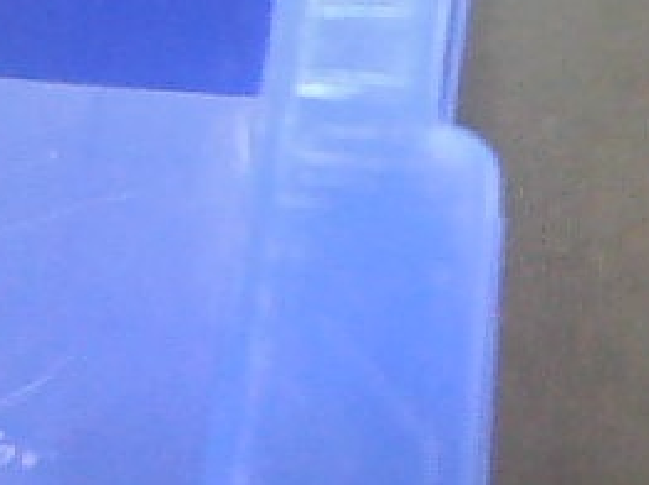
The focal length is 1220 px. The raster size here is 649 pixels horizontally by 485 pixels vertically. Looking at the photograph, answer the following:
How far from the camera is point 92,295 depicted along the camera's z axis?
11.30 inches

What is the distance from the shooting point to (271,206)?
105mm

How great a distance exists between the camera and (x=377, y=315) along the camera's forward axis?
0.10 metres

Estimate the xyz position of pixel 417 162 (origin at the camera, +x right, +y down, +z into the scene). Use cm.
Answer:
(0.8, -0.7, 10.6)

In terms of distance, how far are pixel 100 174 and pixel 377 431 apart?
0.698 feet

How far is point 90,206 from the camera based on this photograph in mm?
296

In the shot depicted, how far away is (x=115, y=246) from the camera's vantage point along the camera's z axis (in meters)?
0.29

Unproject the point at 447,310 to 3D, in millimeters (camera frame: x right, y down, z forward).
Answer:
(10, 6, 102)

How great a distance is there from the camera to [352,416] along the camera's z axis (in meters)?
0.10

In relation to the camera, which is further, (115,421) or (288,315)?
(115,421)

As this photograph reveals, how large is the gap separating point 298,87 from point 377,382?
2.8 cm

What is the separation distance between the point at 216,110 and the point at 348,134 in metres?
0.21

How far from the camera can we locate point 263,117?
0.361 feet

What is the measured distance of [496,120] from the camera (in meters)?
0.51

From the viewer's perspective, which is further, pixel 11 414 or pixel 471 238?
pixel 11 414

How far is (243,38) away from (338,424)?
20.4 cm

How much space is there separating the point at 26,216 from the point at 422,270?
20.9cm

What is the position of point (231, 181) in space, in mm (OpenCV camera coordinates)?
(-23, -15, 306)

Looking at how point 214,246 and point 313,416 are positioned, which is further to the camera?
point 214,246

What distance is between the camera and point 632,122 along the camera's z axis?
0.55 meters

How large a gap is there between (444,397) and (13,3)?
209 millimetres
